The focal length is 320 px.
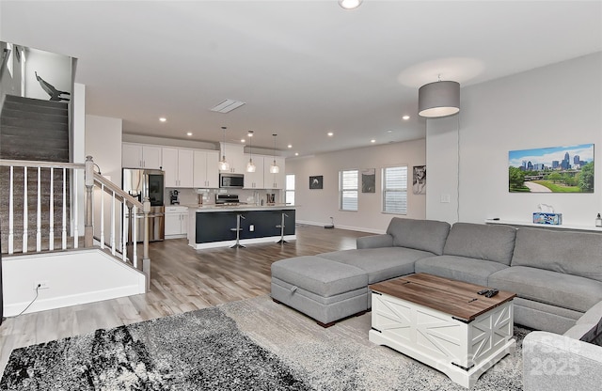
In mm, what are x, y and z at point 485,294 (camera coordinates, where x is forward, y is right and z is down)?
(2404, 1401, 752)

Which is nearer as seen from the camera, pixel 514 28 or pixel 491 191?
pixel 514 28

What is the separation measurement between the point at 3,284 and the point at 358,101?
4.91m

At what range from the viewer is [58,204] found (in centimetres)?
461

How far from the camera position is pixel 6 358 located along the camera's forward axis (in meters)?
2.27

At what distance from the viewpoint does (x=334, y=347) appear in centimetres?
248

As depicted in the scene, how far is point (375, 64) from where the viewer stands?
11.9ft

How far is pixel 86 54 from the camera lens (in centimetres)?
340

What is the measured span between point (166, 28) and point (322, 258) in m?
2.74

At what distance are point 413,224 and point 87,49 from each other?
4.34m

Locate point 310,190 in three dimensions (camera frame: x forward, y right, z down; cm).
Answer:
(1183, 37, -19)

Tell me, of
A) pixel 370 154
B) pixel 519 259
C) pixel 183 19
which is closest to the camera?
pixel 183 19

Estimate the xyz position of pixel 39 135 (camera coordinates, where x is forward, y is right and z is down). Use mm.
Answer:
(5145, -4233, -969)

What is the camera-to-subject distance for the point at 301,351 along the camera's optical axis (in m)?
2.40

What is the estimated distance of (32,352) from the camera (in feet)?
7.71

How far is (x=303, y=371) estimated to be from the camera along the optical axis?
2133mm

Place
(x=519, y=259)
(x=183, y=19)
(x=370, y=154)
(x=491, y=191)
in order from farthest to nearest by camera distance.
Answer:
(x=370, y=154) → (x=491, y=191) → (x=519, y=259) → (x=183, y=19)

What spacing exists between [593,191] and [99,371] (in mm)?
4746

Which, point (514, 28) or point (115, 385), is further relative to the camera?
point (514, 28)

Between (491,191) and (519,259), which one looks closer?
(519,259)

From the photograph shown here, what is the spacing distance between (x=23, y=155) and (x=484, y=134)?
21.3ft

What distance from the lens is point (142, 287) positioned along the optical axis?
3.74 m

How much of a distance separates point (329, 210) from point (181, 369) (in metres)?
9.11
